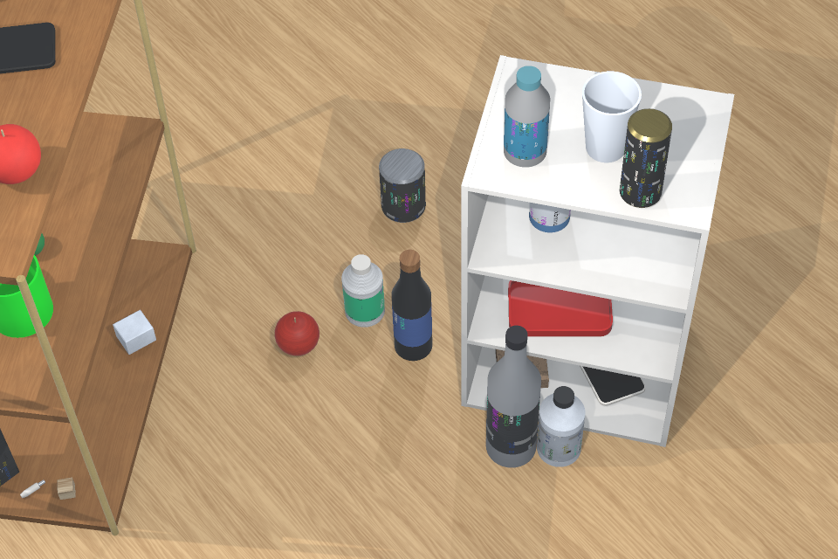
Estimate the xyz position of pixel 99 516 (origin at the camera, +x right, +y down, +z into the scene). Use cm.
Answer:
(-46.6, 34.6, 240.6)

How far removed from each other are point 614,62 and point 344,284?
2.356 feet

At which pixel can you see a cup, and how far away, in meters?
(608,113), 2.012 meters

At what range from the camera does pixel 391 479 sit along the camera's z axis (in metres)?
2.448

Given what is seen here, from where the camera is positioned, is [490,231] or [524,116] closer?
[524,116]

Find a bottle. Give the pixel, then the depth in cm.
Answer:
(363, 292), 253.3 cm

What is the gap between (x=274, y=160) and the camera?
2811 mm

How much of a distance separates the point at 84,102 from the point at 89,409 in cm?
62.7

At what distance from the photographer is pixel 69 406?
6.924 ft

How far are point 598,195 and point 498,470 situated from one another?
0.556 metres

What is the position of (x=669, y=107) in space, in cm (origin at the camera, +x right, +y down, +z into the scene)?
(32.8, -22.4, 215.3)

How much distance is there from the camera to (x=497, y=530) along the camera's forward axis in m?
2.395

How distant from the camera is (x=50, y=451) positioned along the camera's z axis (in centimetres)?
247.1

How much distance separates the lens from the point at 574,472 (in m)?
2.449

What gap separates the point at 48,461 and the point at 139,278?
351 millimetres

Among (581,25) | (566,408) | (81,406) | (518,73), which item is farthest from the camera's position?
(581,25)

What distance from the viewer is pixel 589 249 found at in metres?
2.240

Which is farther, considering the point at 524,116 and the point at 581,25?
the point at 581,25

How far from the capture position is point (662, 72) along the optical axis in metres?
2.909
